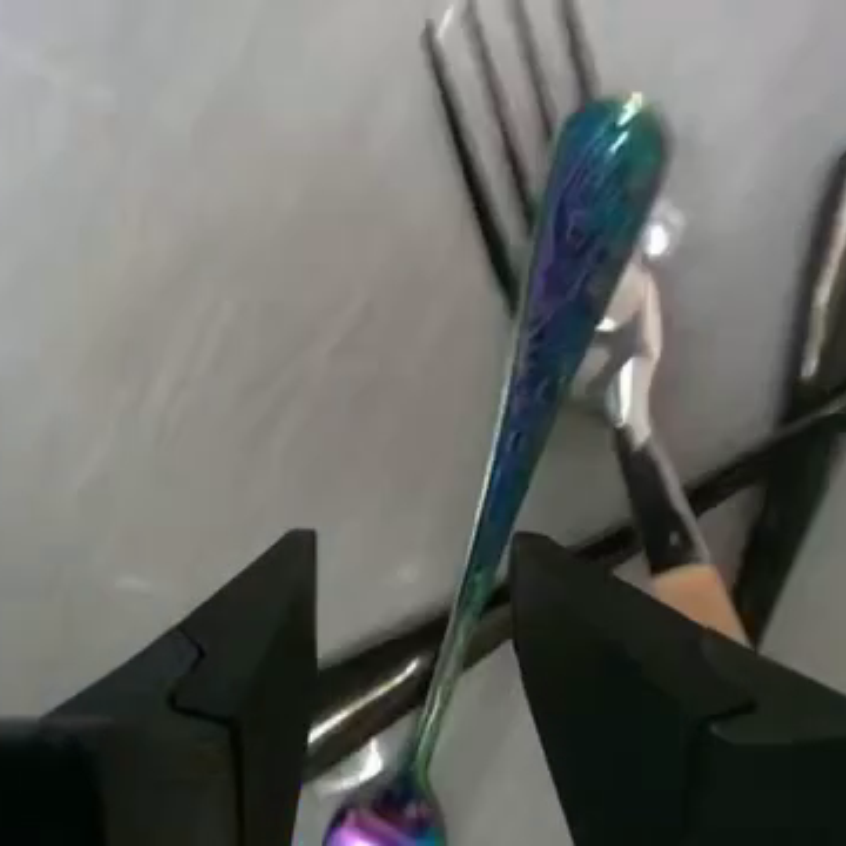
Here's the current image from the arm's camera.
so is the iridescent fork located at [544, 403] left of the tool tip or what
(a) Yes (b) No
b
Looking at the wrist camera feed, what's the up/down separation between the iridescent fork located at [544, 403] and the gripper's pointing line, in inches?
Up 0.6 in.
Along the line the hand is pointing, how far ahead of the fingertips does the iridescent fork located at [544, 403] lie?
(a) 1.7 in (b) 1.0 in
b
